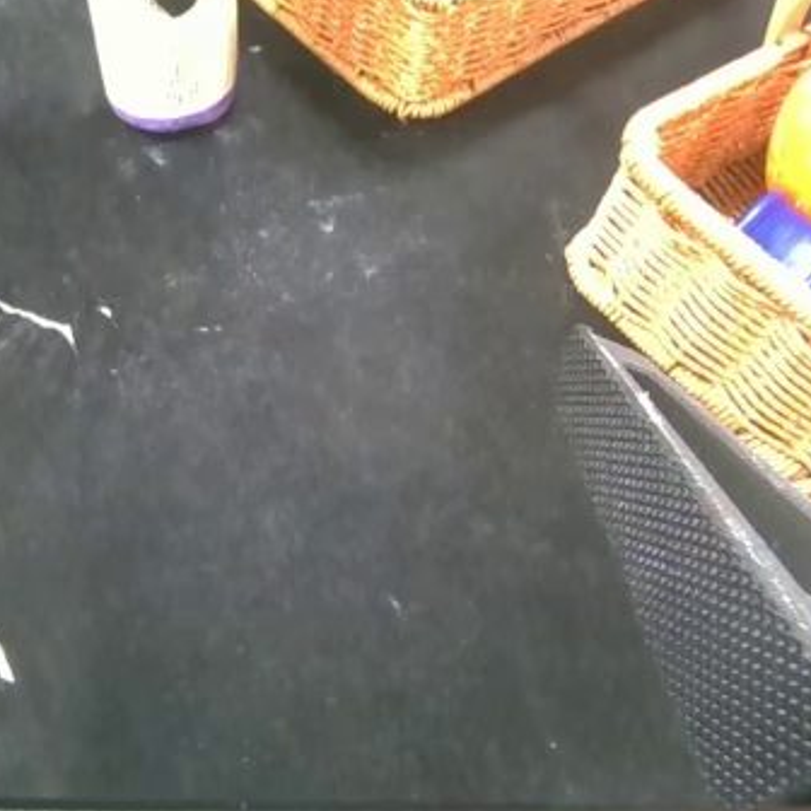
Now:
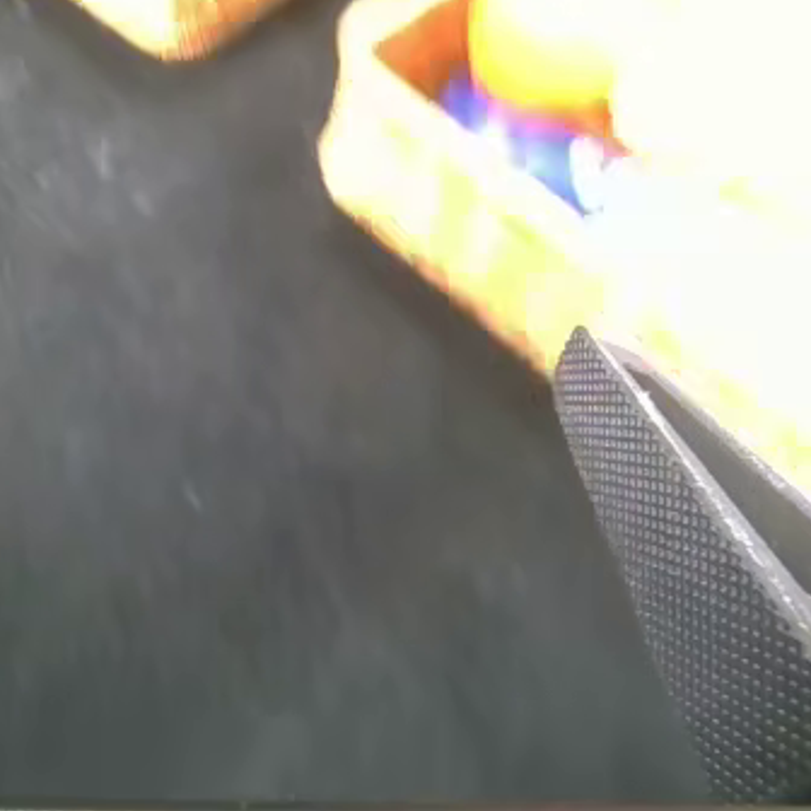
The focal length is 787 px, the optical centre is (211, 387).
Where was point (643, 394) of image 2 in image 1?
on the gripper
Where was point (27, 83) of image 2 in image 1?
[255, 131]
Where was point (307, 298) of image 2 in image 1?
[543, 393]
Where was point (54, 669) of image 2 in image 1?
[228, 770]
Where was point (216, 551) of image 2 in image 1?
[418, 668]
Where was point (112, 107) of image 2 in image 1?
[340, 163]
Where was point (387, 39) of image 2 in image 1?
[674, 118]
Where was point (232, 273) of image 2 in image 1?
[459, 356]
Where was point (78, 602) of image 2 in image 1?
[261, 698]
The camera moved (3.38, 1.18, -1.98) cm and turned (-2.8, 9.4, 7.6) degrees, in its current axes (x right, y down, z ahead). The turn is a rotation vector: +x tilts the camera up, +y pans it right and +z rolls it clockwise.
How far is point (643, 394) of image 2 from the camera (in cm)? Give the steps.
In image 1: it moves with the camera, so can't triangulate
Depth by eye ≈ 11.2 cm
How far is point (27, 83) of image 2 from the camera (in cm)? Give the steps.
In image 1: (255, 131)
Lens distortion: small
With the camera's turn undone = (255, 131) rotated by (2.8, -9.4, -7.6) degrees = (88, 91)
Parallax in x = 88 - 27 = 61 px
Pixels from centre = 88 - 211 = -123 px
Depth = (focal length * move right - pixels from centre * move ahead) / parallax = (787 * 3.38 - (-123) * (-1.98)) / 61 = (2660.06 - 243.54) / 61 = 2416.52 / 61 = 39.6 cm
